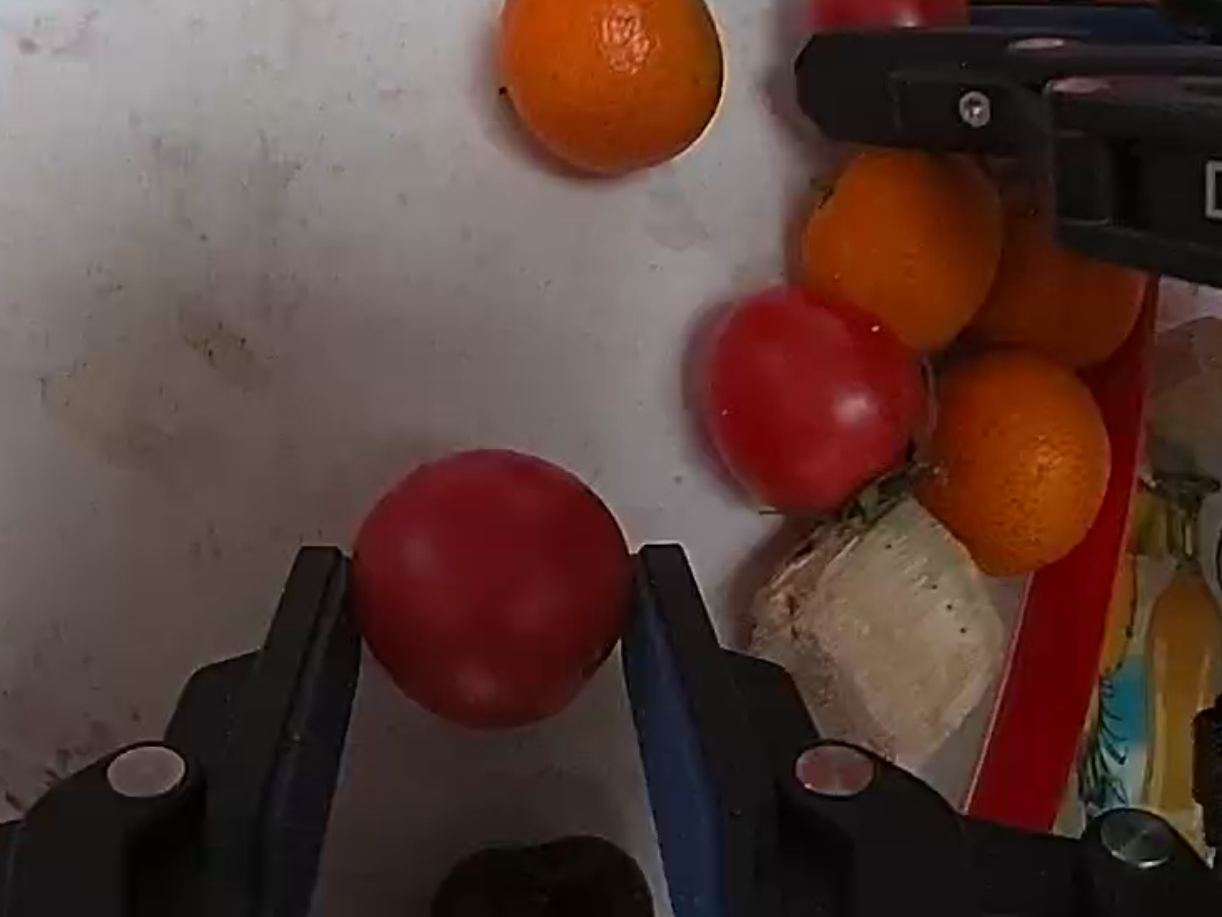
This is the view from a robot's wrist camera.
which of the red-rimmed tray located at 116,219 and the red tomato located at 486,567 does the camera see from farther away red-rimmed tray
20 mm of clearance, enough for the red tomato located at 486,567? Nope.
